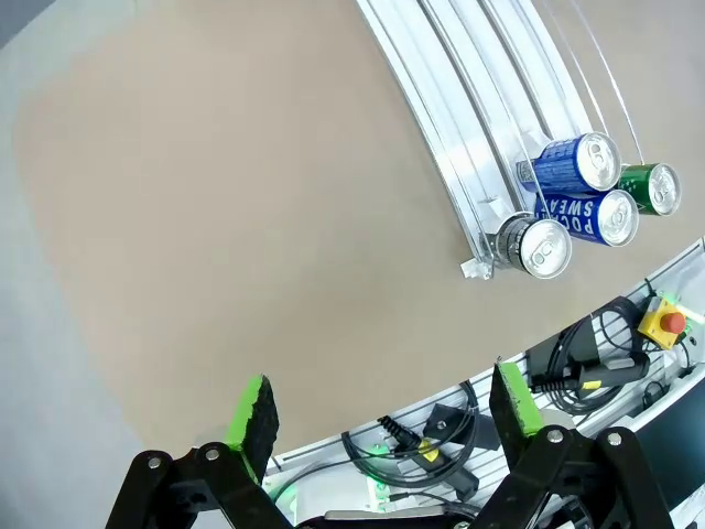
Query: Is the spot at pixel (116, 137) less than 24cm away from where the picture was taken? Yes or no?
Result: No
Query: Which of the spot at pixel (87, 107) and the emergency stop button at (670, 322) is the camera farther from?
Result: The emergency stop button at (670, 322)
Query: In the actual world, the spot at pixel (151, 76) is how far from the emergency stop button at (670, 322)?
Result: 87cm
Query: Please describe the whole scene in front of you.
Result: Two black gripper fingers with bright green pads reach in from the bottom of the view, over a broad beige surface. At the upper right, four drink cans sit at the end of a pale metal rack: two blue, one green and one black and silver. Along the lower right are metal rails with coiled black cables, black boxes and a yellow box with a red button.
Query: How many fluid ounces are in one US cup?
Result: 8 fluid ounces
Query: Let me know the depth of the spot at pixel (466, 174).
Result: 42cm
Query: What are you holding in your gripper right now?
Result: Nothing, it's empty
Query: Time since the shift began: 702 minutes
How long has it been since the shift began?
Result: 702 minutes
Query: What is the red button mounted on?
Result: A yellow box
